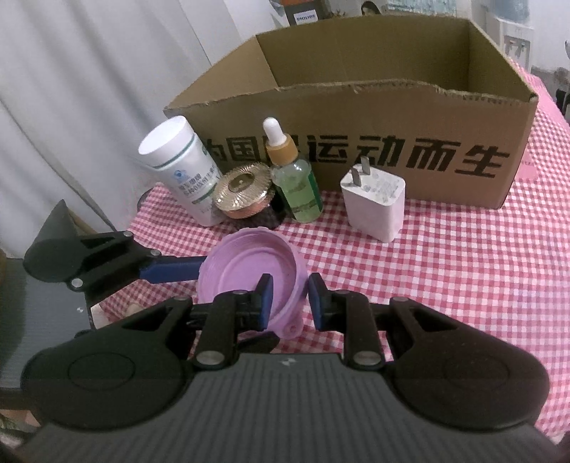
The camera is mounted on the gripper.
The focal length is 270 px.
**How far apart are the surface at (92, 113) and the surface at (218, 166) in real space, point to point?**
Looks like 41.7in.

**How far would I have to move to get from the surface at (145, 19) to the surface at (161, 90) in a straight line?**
roughly 16.3in

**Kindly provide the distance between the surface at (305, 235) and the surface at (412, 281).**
~3.8in

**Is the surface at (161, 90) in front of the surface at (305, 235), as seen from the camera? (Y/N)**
N

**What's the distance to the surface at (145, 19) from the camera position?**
The depth is 34.6in.

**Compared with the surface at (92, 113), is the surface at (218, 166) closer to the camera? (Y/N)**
Y

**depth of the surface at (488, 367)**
Estimated at 1.7in.

